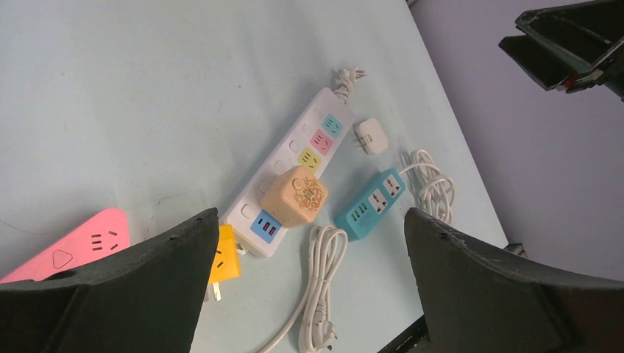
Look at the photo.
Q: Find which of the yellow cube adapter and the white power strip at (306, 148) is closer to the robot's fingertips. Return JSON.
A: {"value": "yellow cube adapter"}
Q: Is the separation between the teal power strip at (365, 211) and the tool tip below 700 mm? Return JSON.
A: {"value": true}
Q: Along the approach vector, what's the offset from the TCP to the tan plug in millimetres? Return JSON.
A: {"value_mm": 144}
